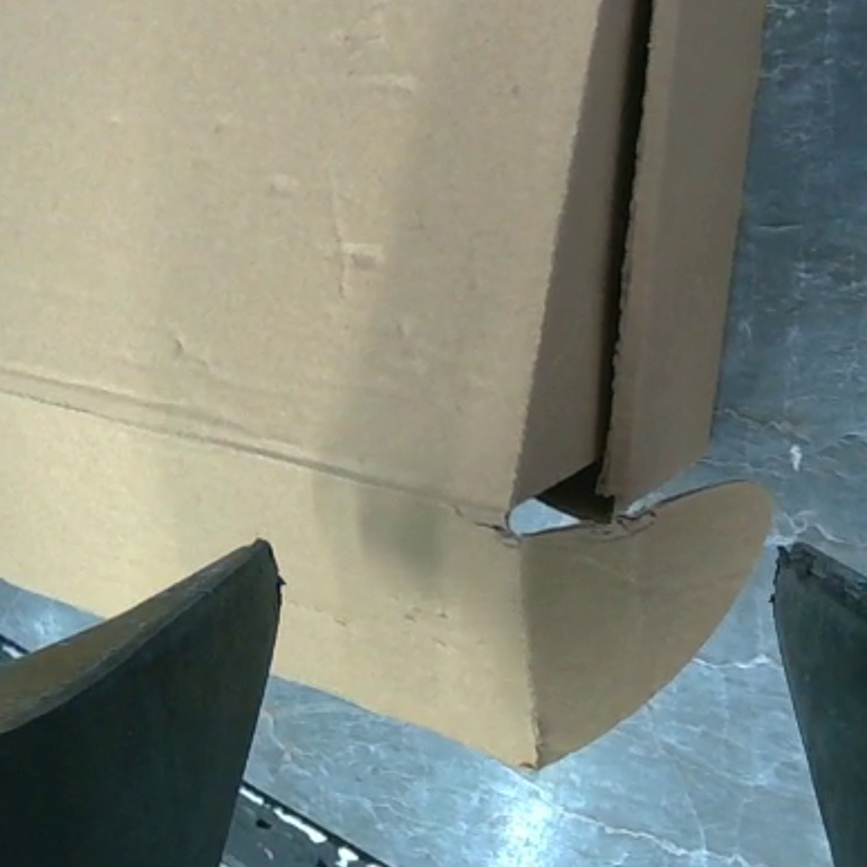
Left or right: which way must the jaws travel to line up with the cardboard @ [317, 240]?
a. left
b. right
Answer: a.
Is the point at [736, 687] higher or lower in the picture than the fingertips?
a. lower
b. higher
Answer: a.
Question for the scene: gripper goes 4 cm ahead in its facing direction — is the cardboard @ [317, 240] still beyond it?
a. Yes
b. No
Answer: a.
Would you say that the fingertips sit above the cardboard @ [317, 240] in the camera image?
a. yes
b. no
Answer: b.
